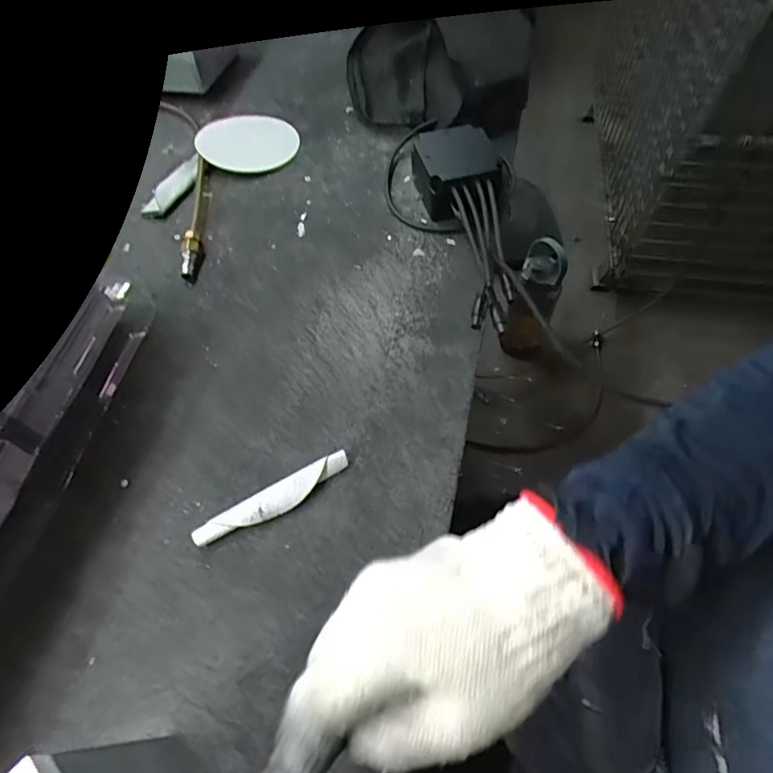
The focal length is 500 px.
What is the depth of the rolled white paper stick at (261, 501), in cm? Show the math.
Edge pixels: (194, 545), (348, 461)
Actual size ≈ 12.7 cm
Apparent size = √((348 - 194)² + (545 - 461)²) = 175 px
Distance = focal length × actual size / apparent size = 500 × 12.7 / 175 = 36.3 cm
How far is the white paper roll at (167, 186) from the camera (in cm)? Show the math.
Edge pixels: (198, 156), (141, 214)
Actual size ≈ 8.9 cm
Apparent size = √((198 - 141)² + (214 - 156)²) = 81 px
Distance = focal length × actual size / apparent size = 500 × 8.9 / 81 = 54.9 cm
